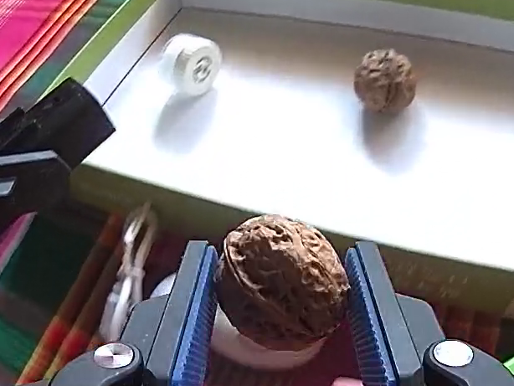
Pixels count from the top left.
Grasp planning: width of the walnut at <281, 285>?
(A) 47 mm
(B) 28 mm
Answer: B
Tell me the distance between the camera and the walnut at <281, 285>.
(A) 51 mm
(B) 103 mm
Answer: B
